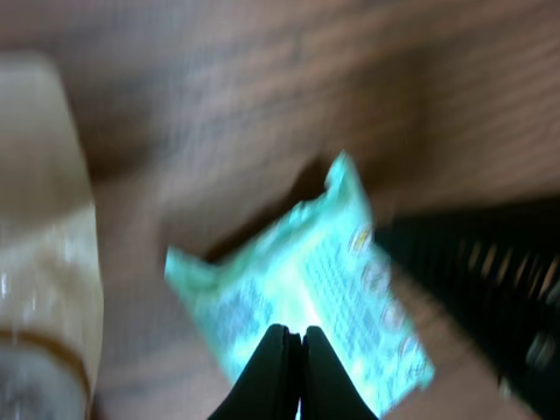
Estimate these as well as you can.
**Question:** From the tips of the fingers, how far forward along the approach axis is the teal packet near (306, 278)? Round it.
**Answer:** roughly 0.05 m

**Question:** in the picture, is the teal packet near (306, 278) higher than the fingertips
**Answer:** yes

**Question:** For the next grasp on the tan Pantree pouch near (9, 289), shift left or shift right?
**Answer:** left

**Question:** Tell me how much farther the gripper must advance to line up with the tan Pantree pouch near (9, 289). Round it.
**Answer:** roughly 0.02 m

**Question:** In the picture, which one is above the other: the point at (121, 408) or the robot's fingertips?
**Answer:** the robot's fingertips

